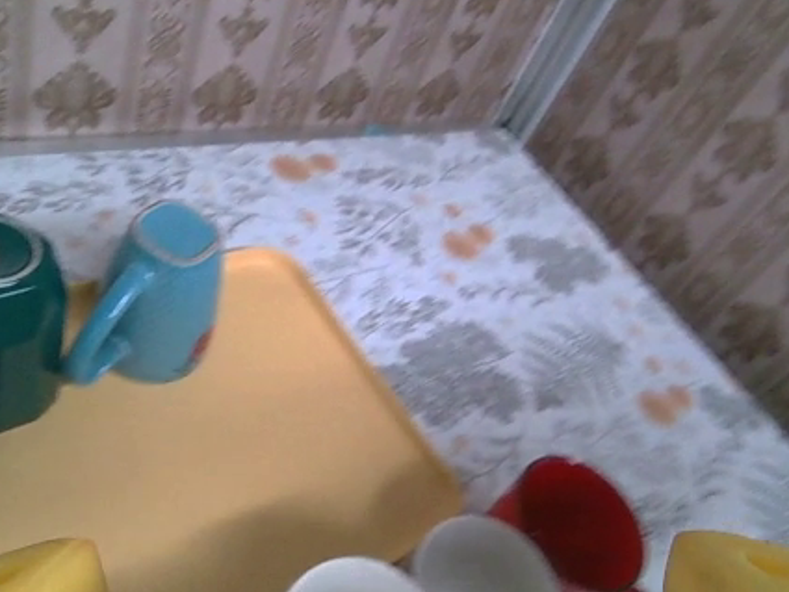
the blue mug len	11.6 cm
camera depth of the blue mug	44.4 cm
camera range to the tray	44.9 cm
